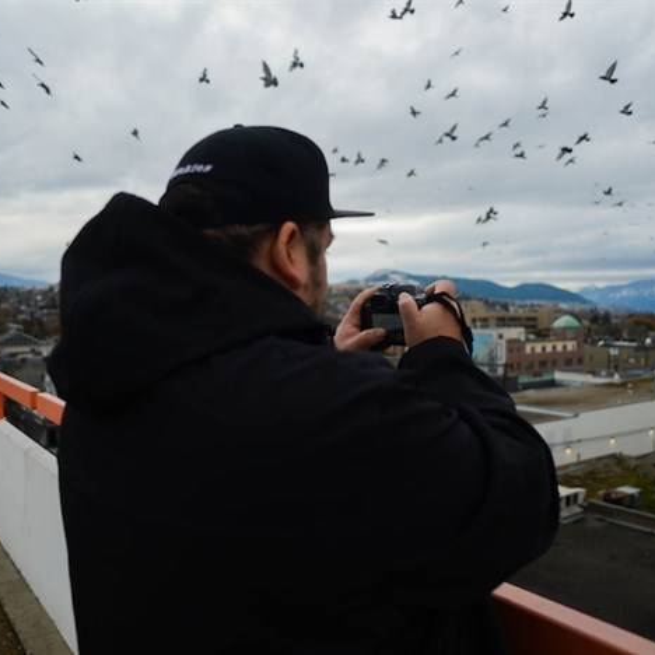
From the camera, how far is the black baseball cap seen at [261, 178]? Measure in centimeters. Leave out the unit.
90.6
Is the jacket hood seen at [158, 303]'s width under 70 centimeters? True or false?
true
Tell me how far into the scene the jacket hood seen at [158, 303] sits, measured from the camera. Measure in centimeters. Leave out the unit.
88.0
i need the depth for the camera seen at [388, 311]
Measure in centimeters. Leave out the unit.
97.8
